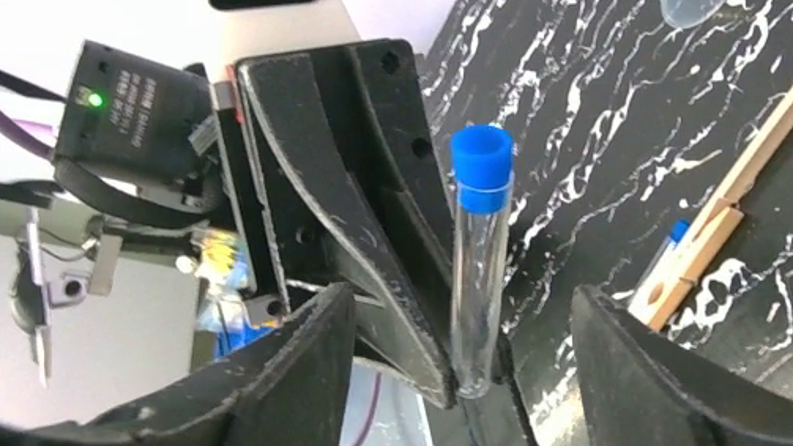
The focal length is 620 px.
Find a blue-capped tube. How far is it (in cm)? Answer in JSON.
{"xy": [480, 148], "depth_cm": 12.5}
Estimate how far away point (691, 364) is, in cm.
9.1
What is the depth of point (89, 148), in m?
0.242
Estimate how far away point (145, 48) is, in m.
0.748
